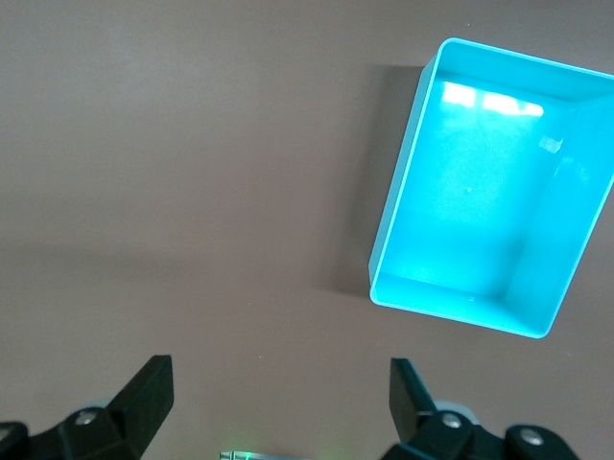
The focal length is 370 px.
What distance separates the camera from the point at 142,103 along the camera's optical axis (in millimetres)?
518

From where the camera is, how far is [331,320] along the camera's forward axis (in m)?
0.592

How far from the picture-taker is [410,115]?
1.681ft

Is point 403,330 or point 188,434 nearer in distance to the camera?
point 403,330

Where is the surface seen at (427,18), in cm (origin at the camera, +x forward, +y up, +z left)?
(48.3, 28.0, -15.5)

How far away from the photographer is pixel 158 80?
0.510 meters

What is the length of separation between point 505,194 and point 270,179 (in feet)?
1.118

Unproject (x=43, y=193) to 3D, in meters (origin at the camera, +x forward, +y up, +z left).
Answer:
(0.554, 0.058, 0.400)

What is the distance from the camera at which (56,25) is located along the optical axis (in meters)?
0.497

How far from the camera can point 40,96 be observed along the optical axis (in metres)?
0.520

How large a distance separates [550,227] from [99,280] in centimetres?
67.0

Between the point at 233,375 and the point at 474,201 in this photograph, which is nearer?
the point at 474,201

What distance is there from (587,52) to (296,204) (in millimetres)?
438

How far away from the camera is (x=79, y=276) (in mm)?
585

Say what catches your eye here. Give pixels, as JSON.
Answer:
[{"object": "teal bin", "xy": [399, 230]}]

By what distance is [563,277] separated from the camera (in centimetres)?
44.5

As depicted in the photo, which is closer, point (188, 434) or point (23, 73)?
point (23, 73)

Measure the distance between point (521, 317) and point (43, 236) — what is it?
715 mm
